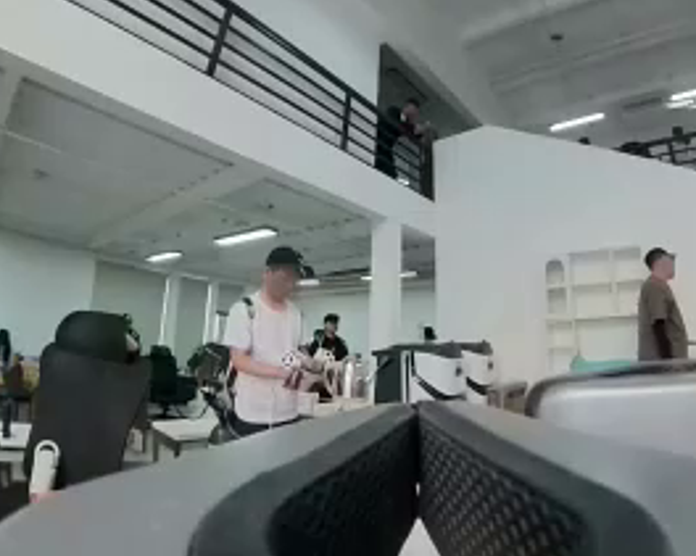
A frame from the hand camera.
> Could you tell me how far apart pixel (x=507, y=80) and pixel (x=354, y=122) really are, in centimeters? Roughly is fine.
381
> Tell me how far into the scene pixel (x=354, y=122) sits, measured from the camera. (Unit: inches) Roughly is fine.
160
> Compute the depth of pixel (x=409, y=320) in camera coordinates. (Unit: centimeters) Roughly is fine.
631
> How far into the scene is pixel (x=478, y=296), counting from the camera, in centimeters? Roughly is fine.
407
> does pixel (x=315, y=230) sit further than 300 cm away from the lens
yes
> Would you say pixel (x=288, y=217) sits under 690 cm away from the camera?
yes
